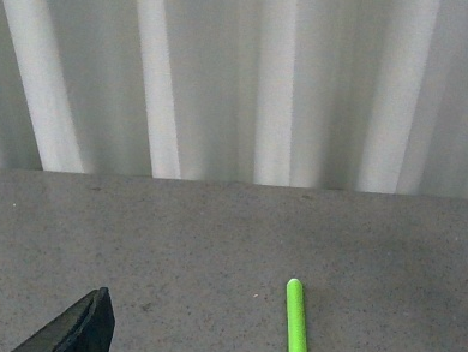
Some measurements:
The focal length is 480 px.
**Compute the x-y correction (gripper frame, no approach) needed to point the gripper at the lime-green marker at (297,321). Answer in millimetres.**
right by 27 millimetres; down by 237 millimetres

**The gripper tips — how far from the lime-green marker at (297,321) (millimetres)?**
344 millimetres

